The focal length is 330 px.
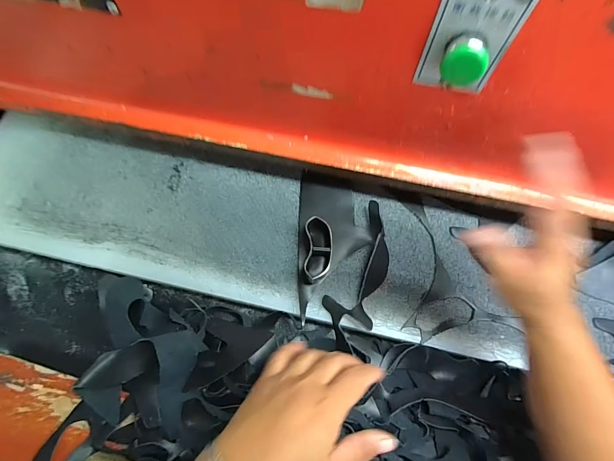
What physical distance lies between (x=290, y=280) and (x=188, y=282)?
133 mm

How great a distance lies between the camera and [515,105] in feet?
0.993

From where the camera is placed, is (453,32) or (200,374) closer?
(453,32)

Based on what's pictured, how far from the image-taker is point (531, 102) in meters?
0.296

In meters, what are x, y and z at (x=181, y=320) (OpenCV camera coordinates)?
(-0.157, 0.115, 0.420)

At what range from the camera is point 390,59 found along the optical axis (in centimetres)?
29.2

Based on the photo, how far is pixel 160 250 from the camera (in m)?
0.452

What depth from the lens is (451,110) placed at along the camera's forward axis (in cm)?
32.4

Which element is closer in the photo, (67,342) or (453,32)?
(453,32)

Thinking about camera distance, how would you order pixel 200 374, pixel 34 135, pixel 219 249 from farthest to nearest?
pixel 34 135 > pixel 219 249 > pixel 200 374

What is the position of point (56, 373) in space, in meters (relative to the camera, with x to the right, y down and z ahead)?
(-0.307, 0.177, 0.410)

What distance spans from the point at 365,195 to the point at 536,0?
11.14 inches

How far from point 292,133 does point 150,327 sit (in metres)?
0.312

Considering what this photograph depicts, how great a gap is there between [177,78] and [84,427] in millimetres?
414

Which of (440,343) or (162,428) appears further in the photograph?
(440,343)

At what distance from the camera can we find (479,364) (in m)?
0.412

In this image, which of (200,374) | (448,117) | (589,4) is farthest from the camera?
(200,374)

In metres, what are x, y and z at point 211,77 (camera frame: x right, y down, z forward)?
(-0.102, -0.163, 0.369)

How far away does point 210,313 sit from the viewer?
1.435 feet

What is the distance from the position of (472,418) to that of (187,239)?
42.3cm

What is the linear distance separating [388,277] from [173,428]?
0.311 m

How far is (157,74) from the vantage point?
37.8cm

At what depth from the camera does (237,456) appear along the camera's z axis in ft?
0.695
